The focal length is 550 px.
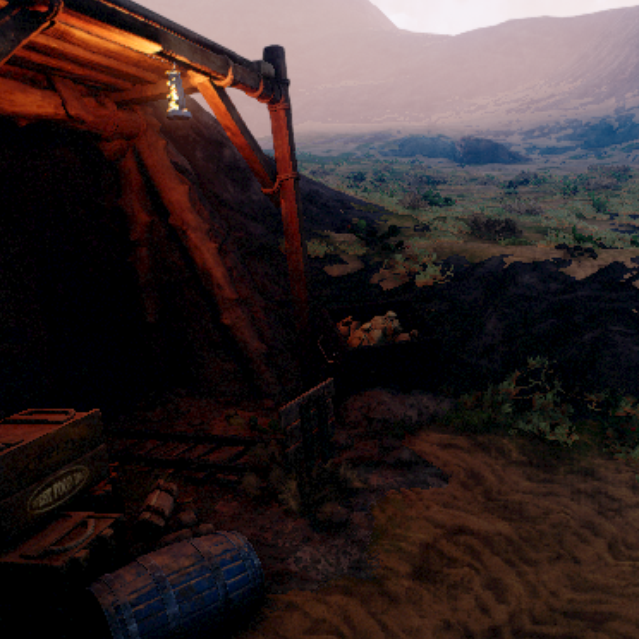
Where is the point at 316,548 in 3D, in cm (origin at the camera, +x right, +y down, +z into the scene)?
(-1, 195, 454)

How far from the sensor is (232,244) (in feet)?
30.3

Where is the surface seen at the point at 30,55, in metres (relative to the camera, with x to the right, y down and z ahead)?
(-3.12, -2.84, 6.52)

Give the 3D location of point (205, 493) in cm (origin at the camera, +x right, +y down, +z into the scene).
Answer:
(-114, 177, 552)

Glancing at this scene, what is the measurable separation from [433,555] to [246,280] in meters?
5.51

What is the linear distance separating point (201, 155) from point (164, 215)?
2.19m

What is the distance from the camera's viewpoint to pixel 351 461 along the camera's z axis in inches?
245

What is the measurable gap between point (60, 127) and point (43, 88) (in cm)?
49

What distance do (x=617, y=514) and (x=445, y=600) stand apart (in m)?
2.23

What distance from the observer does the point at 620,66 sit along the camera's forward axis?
78143mm

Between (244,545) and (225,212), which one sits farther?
(225,212)

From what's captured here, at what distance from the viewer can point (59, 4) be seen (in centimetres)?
449

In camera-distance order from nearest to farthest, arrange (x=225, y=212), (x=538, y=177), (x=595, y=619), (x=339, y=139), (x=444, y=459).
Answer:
(x=595, y=619), (x=444, y=459), (x=225, y=212), (x=538, y=177), (x=339, y=139)

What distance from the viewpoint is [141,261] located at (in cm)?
882

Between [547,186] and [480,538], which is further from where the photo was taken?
[547,186]

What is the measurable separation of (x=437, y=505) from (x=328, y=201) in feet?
31.6

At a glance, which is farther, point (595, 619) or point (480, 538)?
point (480, 538)

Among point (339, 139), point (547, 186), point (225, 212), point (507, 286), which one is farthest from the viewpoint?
point (339, 139)

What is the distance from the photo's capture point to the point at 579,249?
1002cm

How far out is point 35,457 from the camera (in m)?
3.96

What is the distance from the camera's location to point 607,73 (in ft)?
260

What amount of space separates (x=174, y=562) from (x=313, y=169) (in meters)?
40.9

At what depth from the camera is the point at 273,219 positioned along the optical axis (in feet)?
37.1
